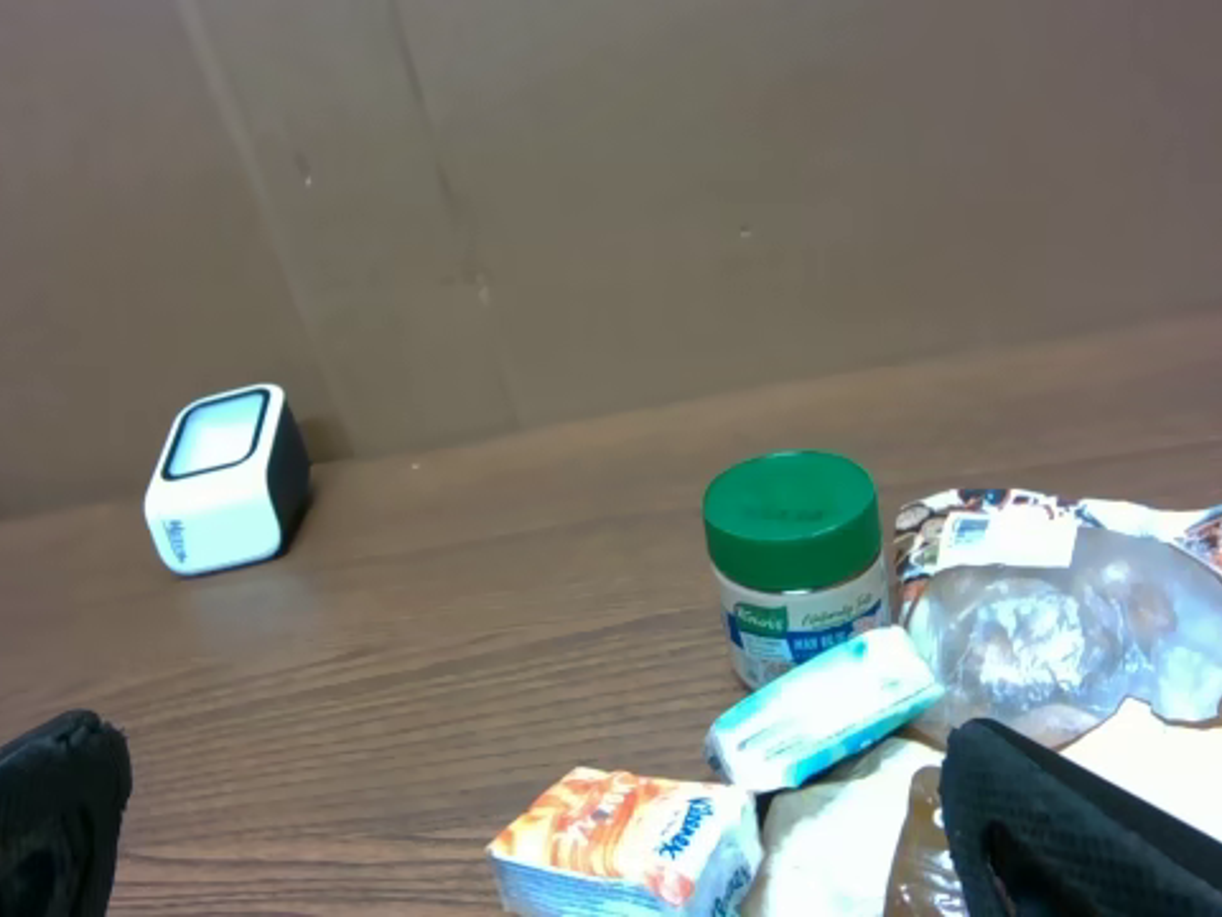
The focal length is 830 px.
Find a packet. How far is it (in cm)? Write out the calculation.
Location: (627, 844)
Edges: (492, 841), (757, 841)
Size in pixels = 757 − 492 = 265 px
Actual size ≈ 8.4 cm
Depth = focal length × actual size ÷ size in pixels = 830 × 8.4 ÷ 265 = 26.3 cm
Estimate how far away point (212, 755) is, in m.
0.395
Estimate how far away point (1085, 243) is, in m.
0.528
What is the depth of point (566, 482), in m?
0.553
